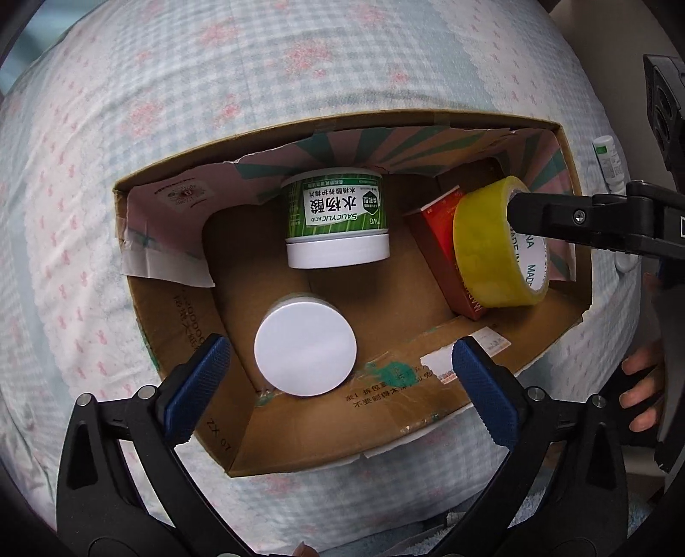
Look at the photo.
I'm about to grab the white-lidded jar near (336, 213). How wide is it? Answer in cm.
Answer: 5.7 centimetres
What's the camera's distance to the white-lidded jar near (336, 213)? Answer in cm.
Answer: 14.3 centimetres
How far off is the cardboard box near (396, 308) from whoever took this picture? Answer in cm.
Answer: 21.9 centimetres
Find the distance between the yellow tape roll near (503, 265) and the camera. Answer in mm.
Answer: 150 millimetres
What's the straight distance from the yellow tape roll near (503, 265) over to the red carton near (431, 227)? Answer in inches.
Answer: 2.3 inches
